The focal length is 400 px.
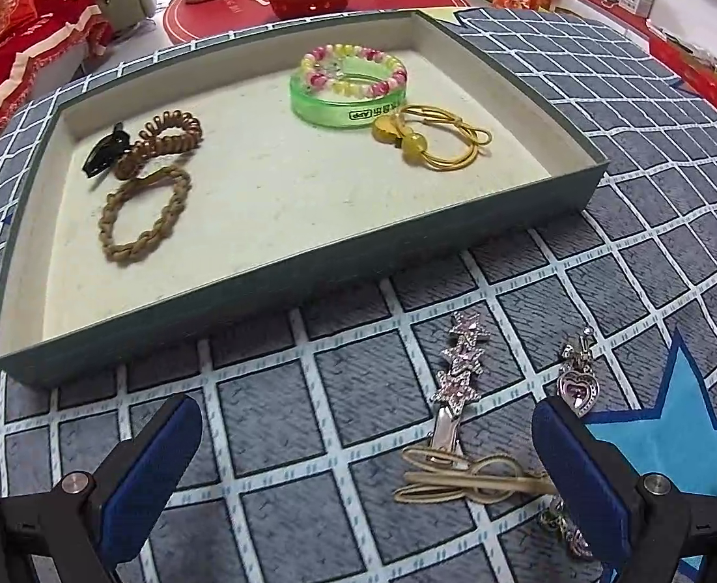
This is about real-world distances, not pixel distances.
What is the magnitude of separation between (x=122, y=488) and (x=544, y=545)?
128 millimetres

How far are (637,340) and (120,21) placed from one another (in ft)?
8.36

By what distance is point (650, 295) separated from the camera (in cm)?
16.0

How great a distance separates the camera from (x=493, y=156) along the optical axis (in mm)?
208

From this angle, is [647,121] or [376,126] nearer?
[376,126]

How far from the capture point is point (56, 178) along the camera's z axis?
200 mm

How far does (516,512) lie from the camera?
0.12m

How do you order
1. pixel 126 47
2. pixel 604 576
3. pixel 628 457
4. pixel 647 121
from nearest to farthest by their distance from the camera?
1. pixel 604 576
2. pixel 628 457
3. pixel 647 121
4. pixel 126 47

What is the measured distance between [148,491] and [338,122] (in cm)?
20.2

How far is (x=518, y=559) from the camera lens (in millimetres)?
106

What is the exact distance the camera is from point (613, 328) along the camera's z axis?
0.15 metres

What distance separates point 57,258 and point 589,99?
1.265 ft

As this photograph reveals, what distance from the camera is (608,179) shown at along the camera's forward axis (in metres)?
0.20

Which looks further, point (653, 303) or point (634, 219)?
point (634, 219)

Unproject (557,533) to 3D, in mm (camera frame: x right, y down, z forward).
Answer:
(69, 85, 109)

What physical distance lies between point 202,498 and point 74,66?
200.2cm

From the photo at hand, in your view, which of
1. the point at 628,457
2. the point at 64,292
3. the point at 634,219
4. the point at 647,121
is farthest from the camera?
the point at 647,121

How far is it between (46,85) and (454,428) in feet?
5.45

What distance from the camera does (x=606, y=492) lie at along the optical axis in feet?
0.21

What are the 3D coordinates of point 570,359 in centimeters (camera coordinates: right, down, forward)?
(8.3, 2.7, 14.2)

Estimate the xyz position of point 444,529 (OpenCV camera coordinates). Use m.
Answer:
(0.028, 0.079, 0.114)

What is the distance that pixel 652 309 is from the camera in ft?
0.51

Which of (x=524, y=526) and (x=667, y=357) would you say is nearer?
(x=524, y=526)
